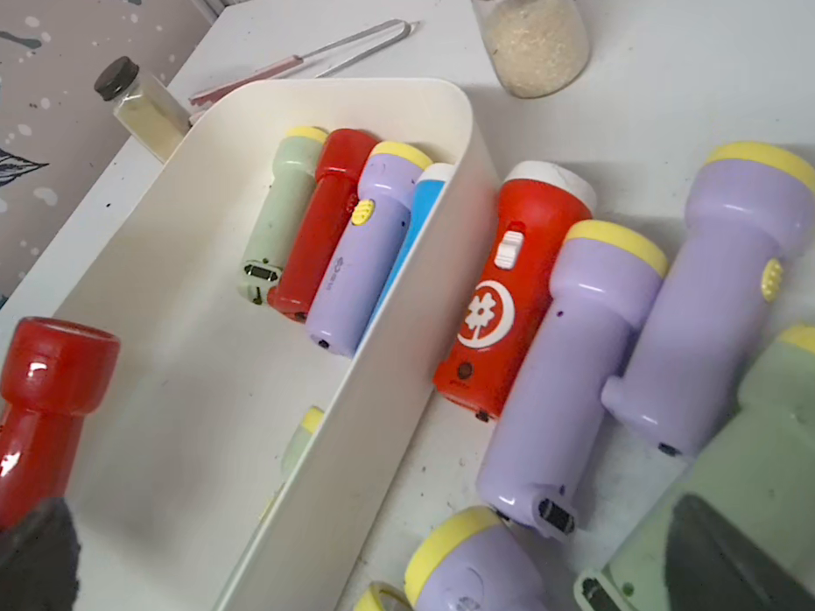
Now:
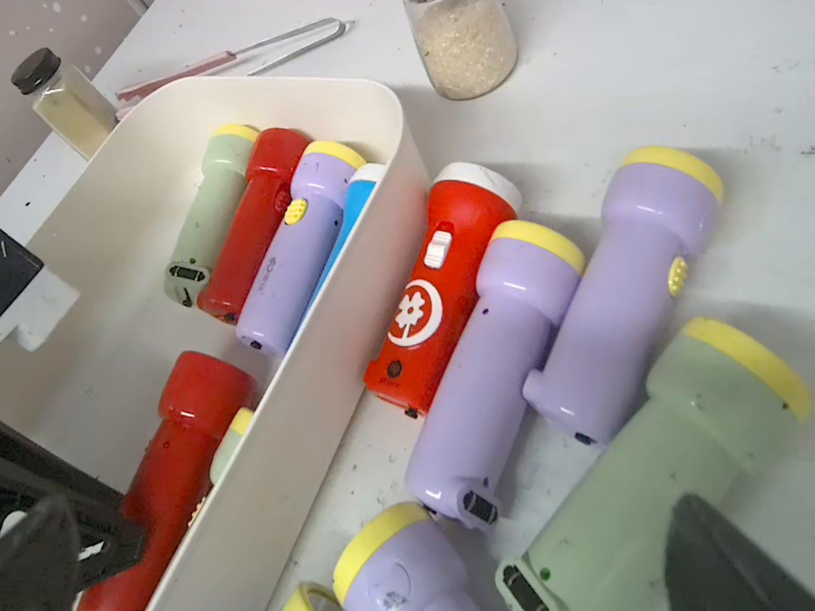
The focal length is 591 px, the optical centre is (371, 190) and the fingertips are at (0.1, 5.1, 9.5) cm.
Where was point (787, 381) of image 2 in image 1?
out of view
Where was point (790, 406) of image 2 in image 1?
out of view
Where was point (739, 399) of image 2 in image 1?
out of view
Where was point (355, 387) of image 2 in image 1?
[424, 388]
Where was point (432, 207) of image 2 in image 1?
[503, 206]
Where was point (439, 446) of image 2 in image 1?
[512, 451]
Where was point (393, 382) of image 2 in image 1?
[463, 385]
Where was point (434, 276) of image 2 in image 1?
[505, 277]
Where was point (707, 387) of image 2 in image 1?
[808, 398]
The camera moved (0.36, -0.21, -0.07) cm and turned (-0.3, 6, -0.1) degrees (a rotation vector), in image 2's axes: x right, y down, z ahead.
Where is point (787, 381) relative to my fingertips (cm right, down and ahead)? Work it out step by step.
In image 1: out of view, so can't triangulate
Estimated depth ≈ 19.6 cm
Right of the camera ≈ 13.9 cm
Down from the camera ≈ 5.9 cm
From the fingertips = (right, down, depth) - fingertips = (13.9, 5.9, 19.6) - (0.1, 5.1, 9.5) = (13.8, 0.8, 10.1) cm
Between the fingers? no
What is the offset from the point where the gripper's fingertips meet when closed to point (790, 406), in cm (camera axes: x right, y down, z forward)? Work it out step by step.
In image 1: out of view, so can't triangulate
Estimated depth ≈ 19.4 cm
Right of the camera ≈ 13.8 cm
Down from the camera ≈ 6.7 cm
From the fingertips = (right, down, depth) - fingertips = (13.8, 6.7, 19.4) - (0.1, 5.1, 9.5) = (13.7, 1.6, 9.9) cm
Between the fingers? no
